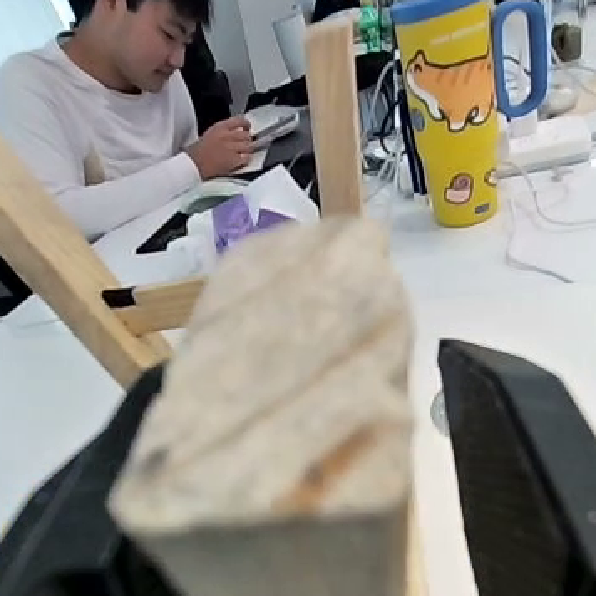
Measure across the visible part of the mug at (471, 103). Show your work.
True span ≈ 13.4 cm
Endpoints: (411, 114), (546, 90)
Span in the image = √((546 - 411)² + (114 - 90)²) = 137 px
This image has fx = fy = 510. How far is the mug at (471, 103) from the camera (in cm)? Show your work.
Distance from the camera = focal length · true span / span in the image = 510 · 13.4 / 137 = 49.9 cm
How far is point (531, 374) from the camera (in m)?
0.072
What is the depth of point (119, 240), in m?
0.849
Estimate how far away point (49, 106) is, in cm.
84.3
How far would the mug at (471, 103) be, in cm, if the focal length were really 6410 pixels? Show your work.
Distance from the camera = focal length · true span / span in the image = 6410 · 13.4 / 137 = 627.0 cm
